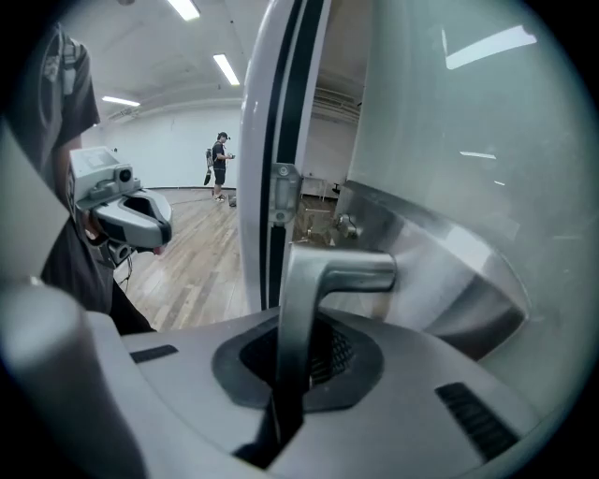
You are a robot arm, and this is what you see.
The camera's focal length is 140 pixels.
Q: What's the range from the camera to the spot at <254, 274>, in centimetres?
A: 22.3 cm
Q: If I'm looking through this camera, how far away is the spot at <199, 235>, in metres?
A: 2.022 m
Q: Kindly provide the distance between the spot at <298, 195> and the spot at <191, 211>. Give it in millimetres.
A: 3621 mm
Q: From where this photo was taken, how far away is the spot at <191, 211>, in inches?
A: 108.9 in
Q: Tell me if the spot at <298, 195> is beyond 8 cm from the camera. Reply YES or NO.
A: YES
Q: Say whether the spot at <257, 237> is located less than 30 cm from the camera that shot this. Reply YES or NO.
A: YES
